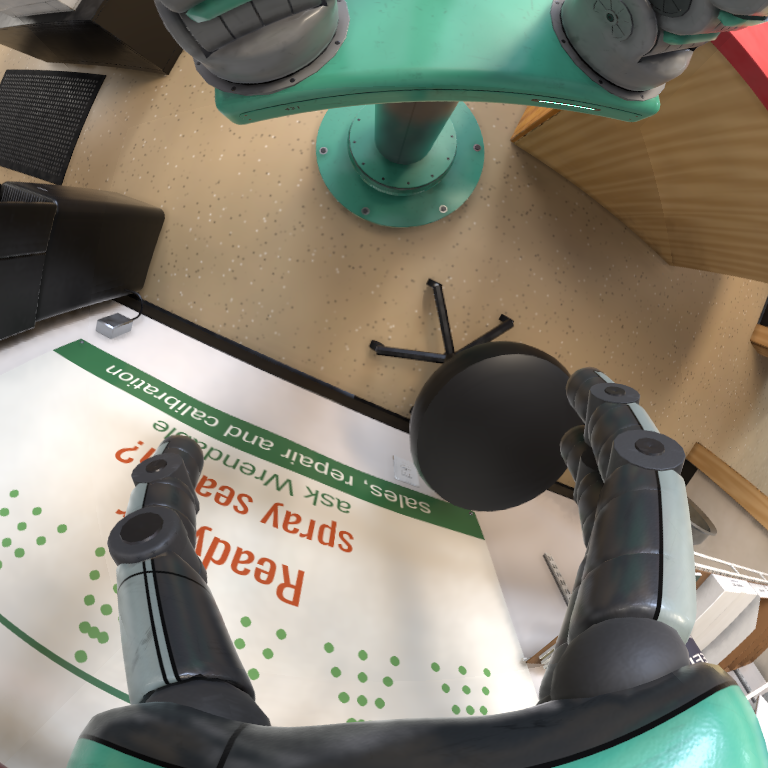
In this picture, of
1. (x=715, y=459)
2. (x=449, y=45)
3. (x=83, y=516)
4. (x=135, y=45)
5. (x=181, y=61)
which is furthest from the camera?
(x=715, y=459)

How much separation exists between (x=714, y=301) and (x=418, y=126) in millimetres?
1590

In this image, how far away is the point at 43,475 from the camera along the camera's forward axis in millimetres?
425

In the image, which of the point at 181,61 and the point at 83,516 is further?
the point at 181,61

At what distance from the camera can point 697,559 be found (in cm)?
121.9

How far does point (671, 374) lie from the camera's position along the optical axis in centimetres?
136.7

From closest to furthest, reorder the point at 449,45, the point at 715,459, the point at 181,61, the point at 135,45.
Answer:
the point at 449,45, the point at 135,45, the point at 181,61, the point at 715,459

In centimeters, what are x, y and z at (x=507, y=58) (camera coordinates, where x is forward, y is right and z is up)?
(29.8, 13.8, 36.5)

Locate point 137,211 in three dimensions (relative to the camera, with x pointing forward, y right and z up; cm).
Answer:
(92.6, -77.2, 54.0)

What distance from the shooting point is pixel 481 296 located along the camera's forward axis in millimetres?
1246

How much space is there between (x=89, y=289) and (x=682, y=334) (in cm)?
223.4

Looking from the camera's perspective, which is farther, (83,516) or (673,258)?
(673,258)

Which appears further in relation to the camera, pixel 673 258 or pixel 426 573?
pixel 673 258

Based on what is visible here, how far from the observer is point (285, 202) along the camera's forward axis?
111.9 centimetres

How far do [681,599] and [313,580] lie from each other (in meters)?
0.62

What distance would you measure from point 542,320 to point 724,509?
1.31 meters

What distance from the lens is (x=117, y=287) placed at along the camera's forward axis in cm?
100.6

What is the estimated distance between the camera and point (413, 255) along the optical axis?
1195 mm

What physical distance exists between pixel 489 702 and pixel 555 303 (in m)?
1.23

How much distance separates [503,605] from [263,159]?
4.703 ft

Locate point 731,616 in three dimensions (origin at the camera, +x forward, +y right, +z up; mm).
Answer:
(501, 825, -552)

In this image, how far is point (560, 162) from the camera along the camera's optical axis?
100.4 centimetres

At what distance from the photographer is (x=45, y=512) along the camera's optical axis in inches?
14.88
